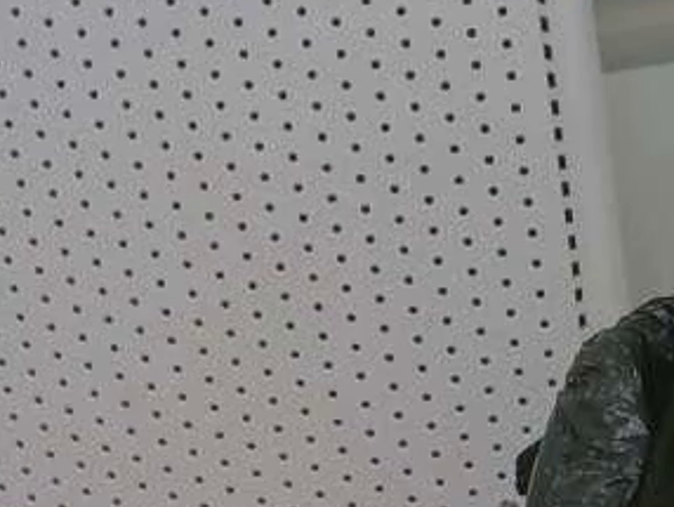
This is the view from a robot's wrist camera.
- lens-to-point at (x=163, y=347) distance (cm): 53.4
- the point at (x=196, y=107) distance to camera (cm): 51.5
- straight-line distance the point at (x=163, y=347) to the point at (x=196, y=107) (cm): 13.3
- the point at (x=364, y=248) camera distance (cm): 49.9
- the point at (x=34, y=133) / the point at (x=147, y=432) distance (cm): 17.5
- camera range to the point at (x=128, y=76) (cm): 52.3
- depth to the point at (x=34, y=133) (cm): 54.1
- 3D dist the point at (x=364, y=248) to the point at (x=128, y=76) (cm): 15.5
